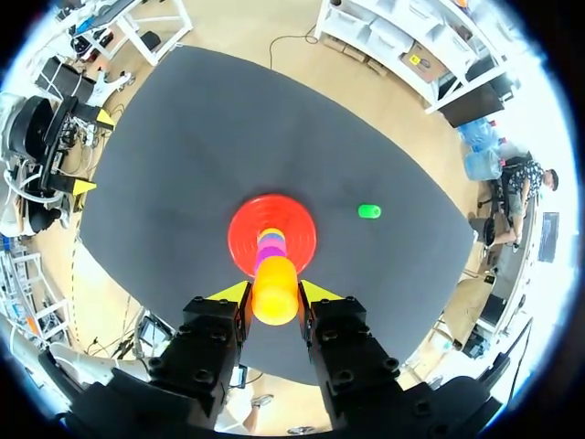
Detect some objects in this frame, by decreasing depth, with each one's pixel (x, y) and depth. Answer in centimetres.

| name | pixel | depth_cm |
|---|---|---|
| cardboard box | [376, 66] | 101.9 |
| green cylinder | [365, 210] | 36.6 |
| red plate | [260, 213] | 35.5 |

